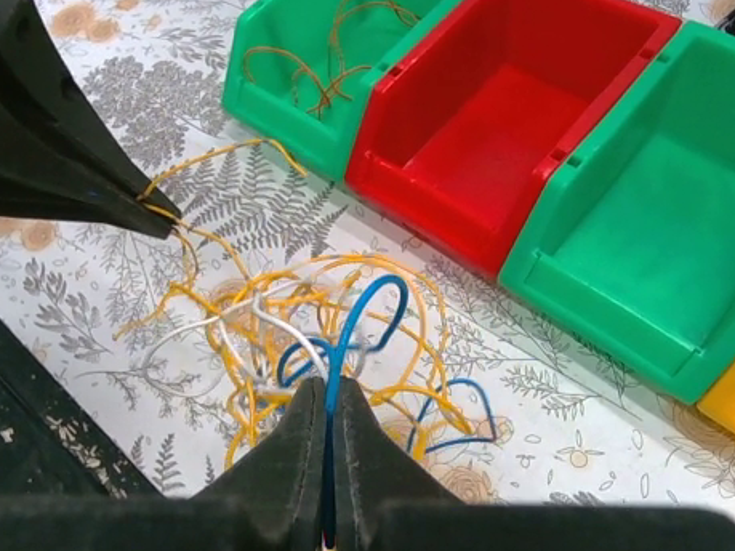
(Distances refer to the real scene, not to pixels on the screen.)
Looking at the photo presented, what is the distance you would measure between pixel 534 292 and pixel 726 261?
0.413ft

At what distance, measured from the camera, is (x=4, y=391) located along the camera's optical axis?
41.0 centimetres

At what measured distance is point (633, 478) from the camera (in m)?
0.333

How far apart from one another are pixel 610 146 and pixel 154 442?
31.5 cm

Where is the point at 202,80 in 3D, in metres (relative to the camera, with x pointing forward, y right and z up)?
(0.522, -0.137, 0.160)

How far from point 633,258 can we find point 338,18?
28.2cm

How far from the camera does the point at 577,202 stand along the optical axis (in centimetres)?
37.0

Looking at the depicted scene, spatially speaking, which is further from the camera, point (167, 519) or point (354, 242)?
point (354, 242)

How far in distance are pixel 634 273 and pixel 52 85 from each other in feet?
1.075

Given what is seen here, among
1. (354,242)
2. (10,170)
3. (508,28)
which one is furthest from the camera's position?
(508,28)

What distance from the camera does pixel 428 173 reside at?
0.443m

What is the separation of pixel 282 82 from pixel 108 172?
0.266 meters

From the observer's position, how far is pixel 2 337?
428 millimetres

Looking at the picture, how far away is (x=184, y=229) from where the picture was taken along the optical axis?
0.449 m

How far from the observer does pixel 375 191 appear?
1.327 feet

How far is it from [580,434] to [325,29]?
347 millimetres

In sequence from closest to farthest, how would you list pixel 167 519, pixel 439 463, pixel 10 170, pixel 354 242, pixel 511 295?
pixel 167 519
pixel 10 170
pixel 439 463
pixel 511 295
pixel 354 242

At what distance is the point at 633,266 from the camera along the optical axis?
0.391 m

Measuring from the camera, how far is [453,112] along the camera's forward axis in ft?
1.515

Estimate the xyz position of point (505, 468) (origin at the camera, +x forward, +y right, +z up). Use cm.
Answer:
(34.2, 7.5, -10.6)

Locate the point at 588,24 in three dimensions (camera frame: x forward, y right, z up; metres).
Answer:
(0.411, 0.139, 0.158)

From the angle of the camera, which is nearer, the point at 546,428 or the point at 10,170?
the point at 10,170

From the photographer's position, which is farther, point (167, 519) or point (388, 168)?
point (388, 168)
